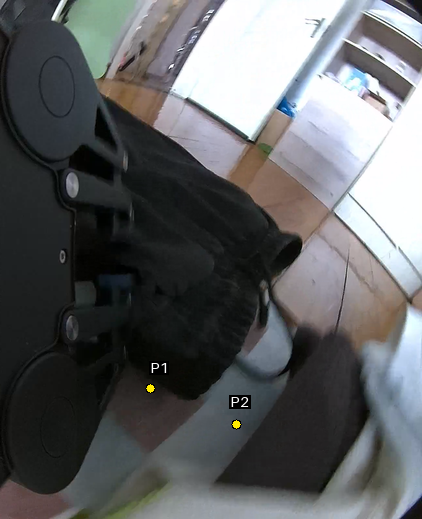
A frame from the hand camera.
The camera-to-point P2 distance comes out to 16.5 centimeters.
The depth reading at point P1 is 16.0 centimeters.
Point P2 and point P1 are 8.1 centimeters apart.
